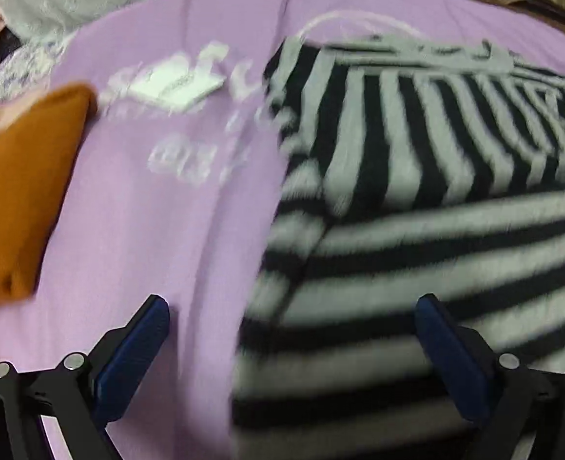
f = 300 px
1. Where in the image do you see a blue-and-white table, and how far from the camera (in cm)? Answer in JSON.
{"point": null, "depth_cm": null}
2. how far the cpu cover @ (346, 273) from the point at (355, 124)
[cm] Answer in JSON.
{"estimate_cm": null}
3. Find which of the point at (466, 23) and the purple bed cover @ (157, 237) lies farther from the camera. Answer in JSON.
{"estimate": "point at (466, 23)"}
